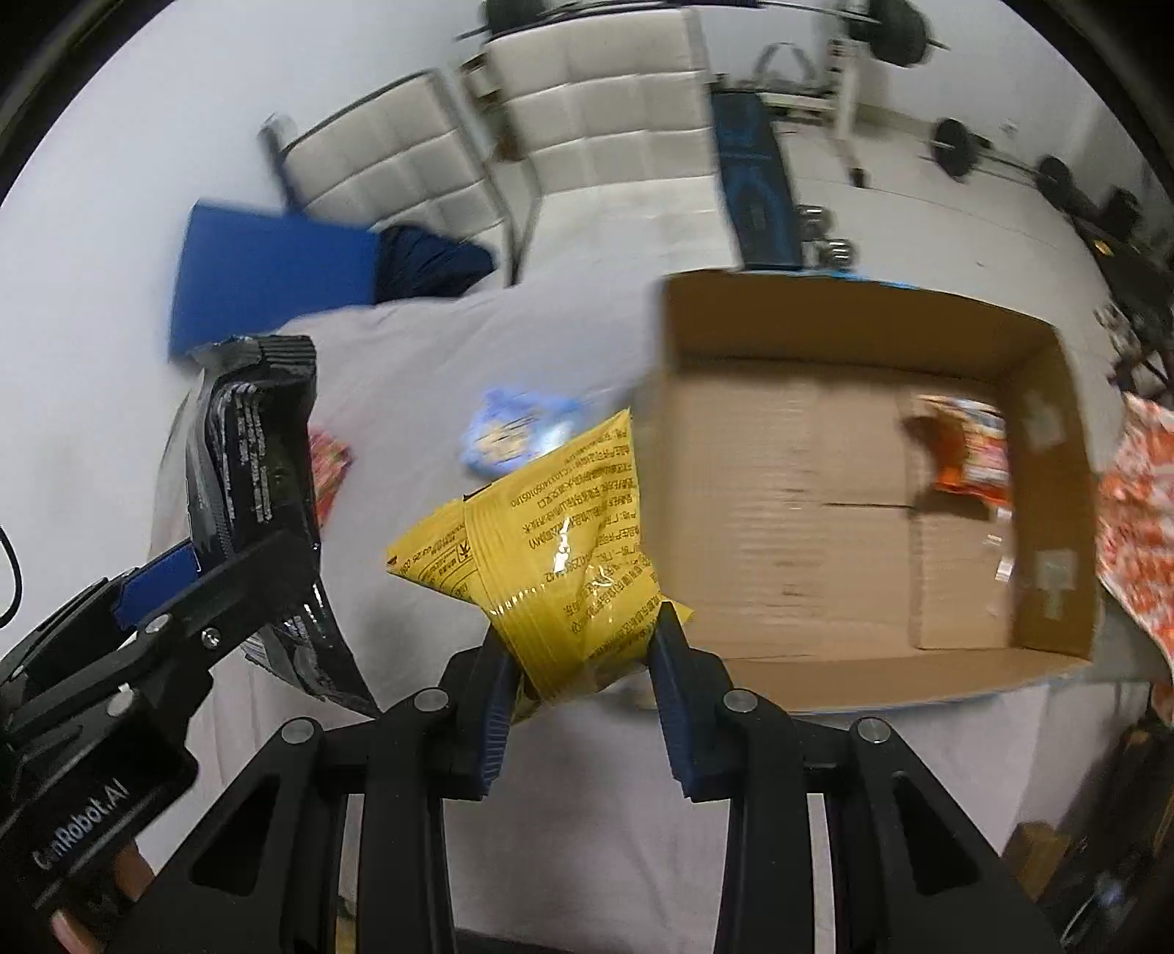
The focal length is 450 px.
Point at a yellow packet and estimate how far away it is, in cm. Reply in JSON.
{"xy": [544, 548], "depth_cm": 10.6}
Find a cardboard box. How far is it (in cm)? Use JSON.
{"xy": [797, 521], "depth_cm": 31.8}
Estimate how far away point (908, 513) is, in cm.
29.6
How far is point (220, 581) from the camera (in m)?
0.079
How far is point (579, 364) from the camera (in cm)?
38.7
